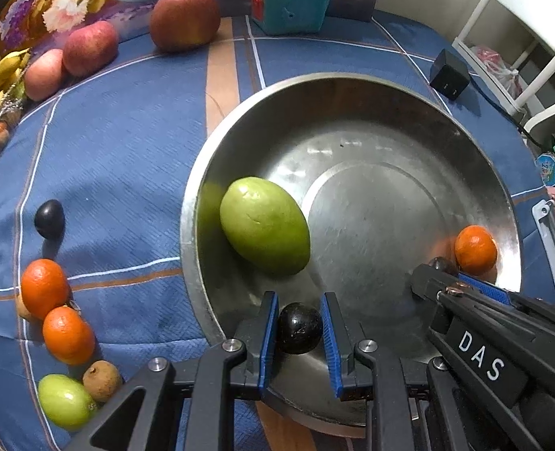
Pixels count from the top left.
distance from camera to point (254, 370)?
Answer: 6.8cm
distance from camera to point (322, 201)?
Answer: 14.9cm
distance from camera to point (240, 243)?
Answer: 11.0cm
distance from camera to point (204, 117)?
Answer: 15.9cm
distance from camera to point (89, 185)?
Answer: 13.9cm
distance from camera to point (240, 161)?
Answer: 13.5cm
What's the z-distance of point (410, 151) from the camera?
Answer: 16.7cm
